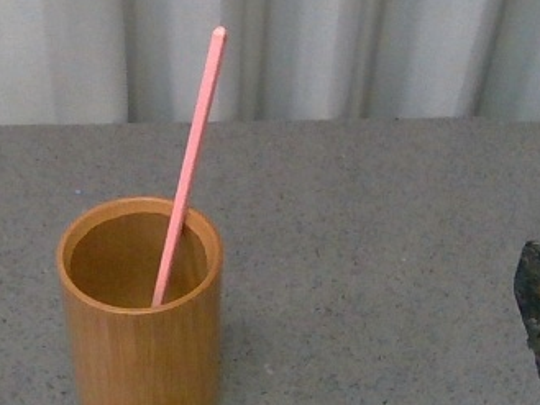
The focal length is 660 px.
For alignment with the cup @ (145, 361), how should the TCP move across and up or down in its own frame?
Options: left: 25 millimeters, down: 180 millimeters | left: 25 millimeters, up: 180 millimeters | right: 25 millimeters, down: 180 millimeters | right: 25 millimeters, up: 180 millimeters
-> left: 25 millimeters, down: 180 millimeters
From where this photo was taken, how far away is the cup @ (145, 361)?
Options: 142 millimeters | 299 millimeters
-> 299 millimeters
